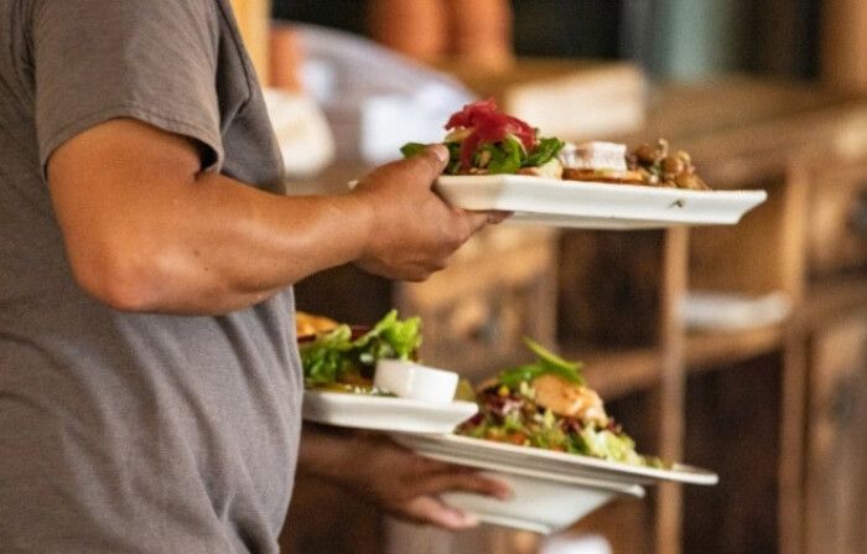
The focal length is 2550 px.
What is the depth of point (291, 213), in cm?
184.0
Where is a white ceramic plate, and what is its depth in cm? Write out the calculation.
Pixel: (595, 202)
Edges: (436, 190), (761, 202)
Apparent size = √((761 − 436)² + (202 − 190)²) = 325 px
Physical size ≈ 25.7 cm
Depth = focal length × physical size / apparent size = 2550 × 25.7 / 325 = 201.6 cm
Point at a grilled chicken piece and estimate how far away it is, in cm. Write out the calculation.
Pixel: (569, 398)
Edges: (533, 382), (607, 417)
Apparent size = √((607 − 533)² + (417 − 382)²) = 82 px
Physical size ≈ 7.5 cm
Depth = focal length × physical size / apparent size = 2550 × 7.5 / 82 = 233.2 cm
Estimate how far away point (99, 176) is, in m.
1.752
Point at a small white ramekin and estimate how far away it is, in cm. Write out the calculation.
Pixel: (415, 381)
Edges: (374, 373), (456, 388)
Apparent size = √((456 − 374)² + (388 − 373)²) = 83 px
Physical size ≈ 7.1 cm
Depth = focal length × physical size / apparent size = 2550 × 7.1 / 83 = 218.1 cm
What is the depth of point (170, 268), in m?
1.768
